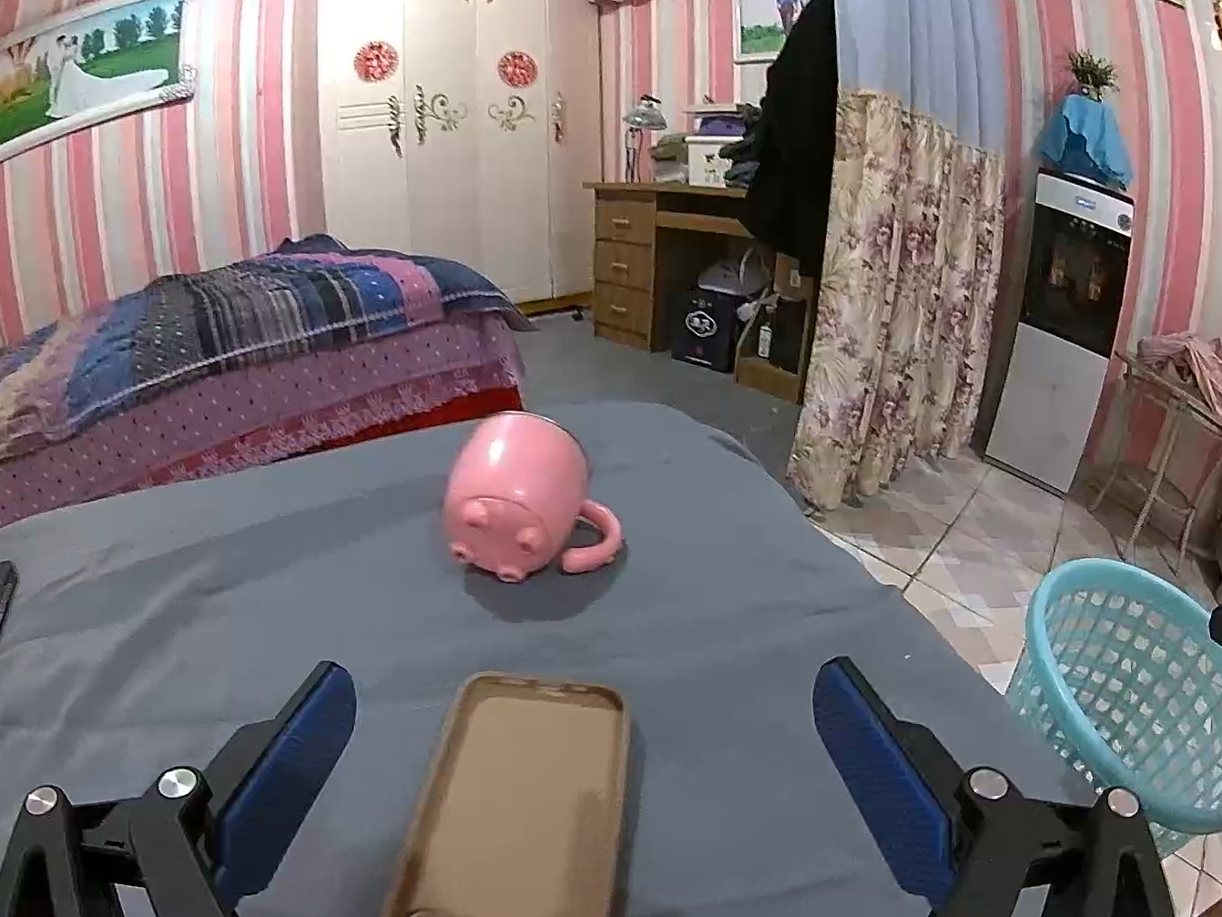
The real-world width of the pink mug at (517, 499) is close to 83 mm.
